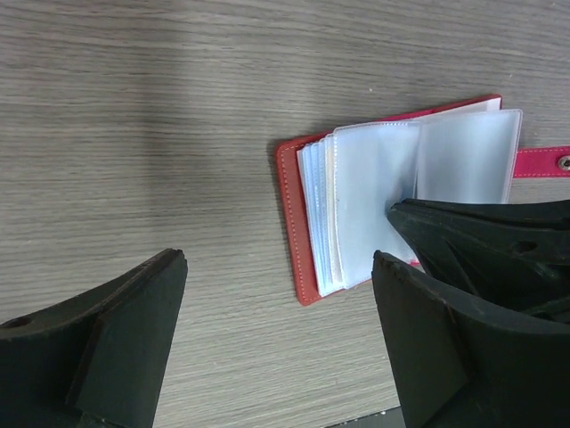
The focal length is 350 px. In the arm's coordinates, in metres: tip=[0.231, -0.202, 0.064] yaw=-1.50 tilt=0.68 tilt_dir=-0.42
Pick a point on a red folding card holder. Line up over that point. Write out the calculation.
Red folding card holder: pixel (549, 160)
Where the gripper would land: (246, 224)
Offset right in the image ≈ 0.203 m
Offset up in the image ≈ 0.030 m
Image right, in the arm's axes = (cos(yaw), sin(yaw)) = (cos(-1.50), sin(-1.50)) = (0.071, -0.997)
Image up, in the arm's axes = (-sin(yaw), cos(yaw)) = (0.997, 0.071)
Move = offset right × image right + offset up × image up = 0.203 × (0.071, -0.997) + 0.030 × (0.997, 0.071) = (0.044, -0.200) m
Goal = tip + move = (0.231, -0.202) + (0.044, -0.200) = (0.275, -0.402) m
Distance to move = √(0.044² + (-0.200)²) = 0.205 m
Lined up already (within 0.02 m)? 0.205 ≥ 0.02, so no
